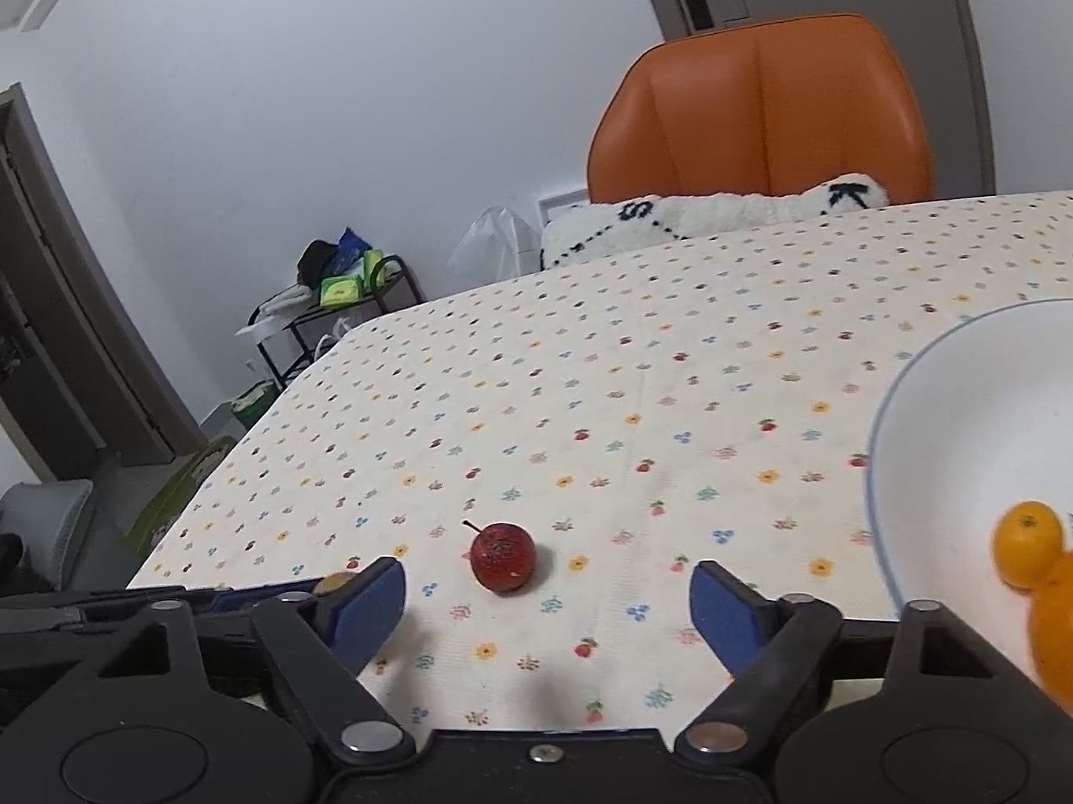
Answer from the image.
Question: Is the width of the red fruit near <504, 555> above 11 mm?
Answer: Yes.

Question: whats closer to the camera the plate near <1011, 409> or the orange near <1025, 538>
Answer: Closer: the orange

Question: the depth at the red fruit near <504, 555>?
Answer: It's roughly 209 mm from the lens.

